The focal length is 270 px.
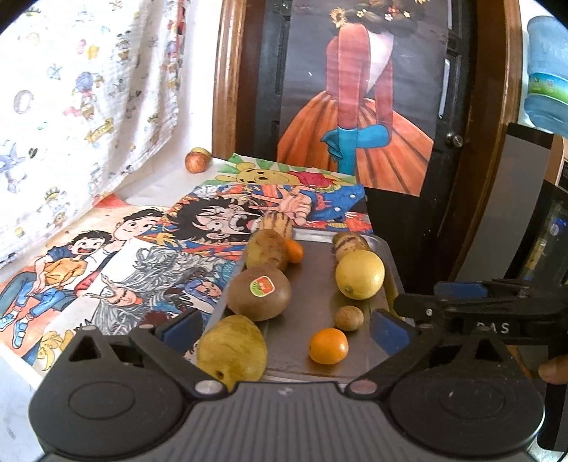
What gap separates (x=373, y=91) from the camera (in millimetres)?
775

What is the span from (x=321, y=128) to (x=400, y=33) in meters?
0.497

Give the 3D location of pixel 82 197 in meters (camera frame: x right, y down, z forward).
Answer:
(-0.331, -0.079, 0.327)

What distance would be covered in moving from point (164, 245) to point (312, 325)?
23.2 cm

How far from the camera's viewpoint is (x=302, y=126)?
87.6cm

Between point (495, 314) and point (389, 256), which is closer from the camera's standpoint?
point (495, 314)

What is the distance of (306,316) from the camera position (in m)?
0.267

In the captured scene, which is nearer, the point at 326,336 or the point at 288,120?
the point at 326,336

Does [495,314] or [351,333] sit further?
[351,333]

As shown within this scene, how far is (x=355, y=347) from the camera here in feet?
0.762

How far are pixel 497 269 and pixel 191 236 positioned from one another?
30.77 inches

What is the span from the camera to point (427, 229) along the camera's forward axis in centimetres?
102.1

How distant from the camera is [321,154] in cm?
92.2

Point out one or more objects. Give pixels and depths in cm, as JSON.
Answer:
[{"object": "small brown fruit", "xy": [349, 317], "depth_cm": 23.9}, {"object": "metal tray", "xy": [316, 284], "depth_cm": 31.2}, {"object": "lemon", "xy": [360, 274], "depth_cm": 26.7}, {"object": "stickered kiwi", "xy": [259, 293], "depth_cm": 23.1}, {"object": "yellow pear-like fruit", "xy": [231, 346], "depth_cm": 16.8}, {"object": "painting", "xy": [355, 106], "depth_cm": 81.4}]

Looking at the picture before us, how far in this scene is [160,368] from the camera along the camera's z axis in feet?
0.206

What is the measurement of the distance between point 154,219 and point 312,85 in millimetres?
713

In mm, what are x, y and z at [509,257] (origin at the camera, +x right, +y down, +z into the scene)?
(611, 31, 528)

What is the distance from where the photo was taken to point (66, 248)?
30.5cm
